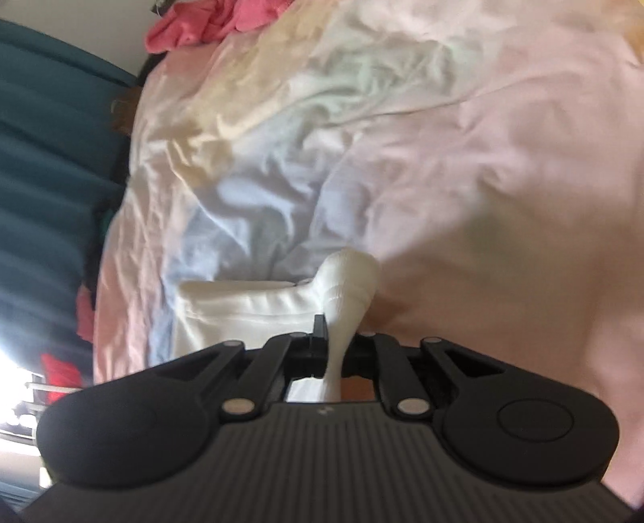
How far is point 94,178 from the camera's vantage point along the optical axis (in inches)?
48.03

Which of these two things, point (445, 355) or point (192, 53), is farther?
point (192, 53)

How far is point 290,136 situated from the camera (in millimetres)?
279

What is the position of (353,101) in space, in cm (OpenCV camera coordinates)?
(2.3, -12.8, 23.5)

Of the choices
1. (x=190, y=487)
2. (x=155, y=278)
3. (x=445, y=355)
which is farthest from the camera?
(x=155, y=278)

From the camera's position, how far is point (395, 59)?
212 mm

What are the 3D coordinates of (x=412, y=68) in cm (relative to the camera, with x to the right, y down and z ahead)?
(6.7, -14.5, 20.0)

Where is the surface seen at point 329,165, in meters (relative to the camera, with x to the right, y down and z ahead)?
(0.001, -0.069, 0.237)

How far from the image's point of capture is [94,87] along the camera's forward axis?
1154 mm

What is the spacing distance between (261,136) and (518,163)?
266 mm

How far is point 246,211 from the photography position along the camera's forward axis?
0.954 feet

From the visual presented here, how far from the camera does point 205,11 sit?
1.612ft

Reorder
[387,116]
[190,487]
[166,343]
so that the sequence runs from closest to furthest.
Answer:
[190,487]
[387,116]
[166,343]

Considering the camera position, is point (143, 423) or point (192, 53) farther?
point (192, 53)

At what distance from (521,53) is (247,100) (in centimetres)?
32.5

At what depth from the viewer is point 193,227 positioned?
14.31 inches

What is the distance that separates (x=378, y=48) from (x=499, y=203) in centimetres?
18.7

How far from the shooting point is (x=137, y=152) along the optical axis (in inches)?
22.44

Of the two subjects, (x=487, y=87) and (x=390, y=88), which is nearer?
(x=487, y=87)

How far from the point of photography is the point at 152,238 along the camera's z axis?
17.43 inches

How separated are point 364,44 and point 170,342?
0.409m

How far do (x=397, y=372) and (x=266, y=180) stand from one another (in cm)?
25.0

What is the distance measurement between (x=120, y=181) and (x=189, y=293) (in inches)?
63.30
